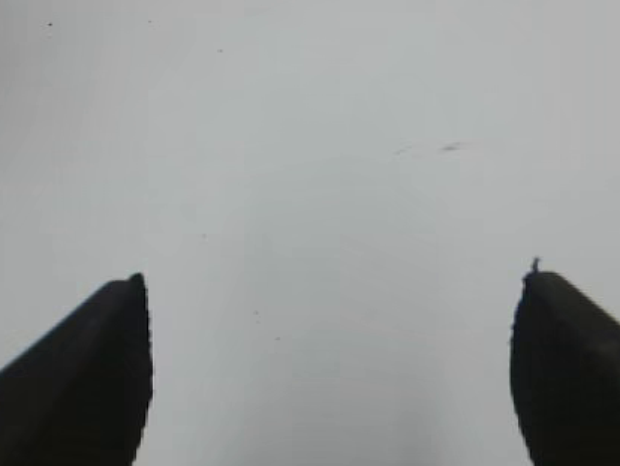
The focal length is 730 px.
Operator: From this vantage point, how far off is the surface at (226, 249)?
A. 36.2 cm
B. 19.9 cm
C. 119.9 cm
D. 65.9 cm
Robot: A
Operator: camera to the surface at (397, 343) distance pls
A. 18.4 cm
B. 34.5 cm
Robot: B
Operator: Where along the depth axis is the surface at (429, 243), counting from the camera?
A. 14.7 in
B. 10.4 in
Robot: A
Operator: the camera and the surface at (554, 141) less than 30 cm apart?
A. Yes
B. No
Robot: B
